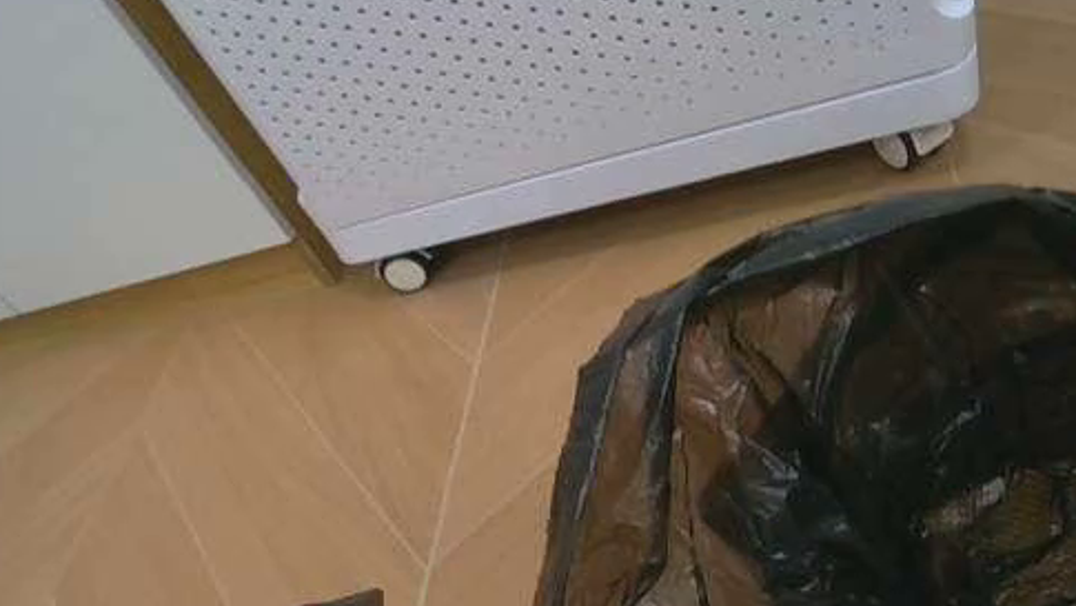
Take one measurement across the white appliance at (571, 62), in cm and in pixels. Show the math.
Real size: about 56.1 cm
Edges: (211, 62), (975, 62)
Size in pixels = 975 - 211 = 764 px
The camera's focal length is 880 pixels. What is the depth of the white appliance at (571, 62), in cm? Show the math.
Depth = focal length * real size / size in pixels = 880 * 56.1 / 764 = 64.6 cm
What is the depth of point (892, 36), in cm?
59.3
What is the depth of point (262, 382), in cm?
87.2
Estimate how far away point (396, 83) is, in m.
0.671
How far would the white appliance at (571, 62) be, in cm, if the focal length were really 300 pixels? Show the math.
Depth = focal length * real size / size in pixels = 300 * 56.1 / 764 = 22.0 cm
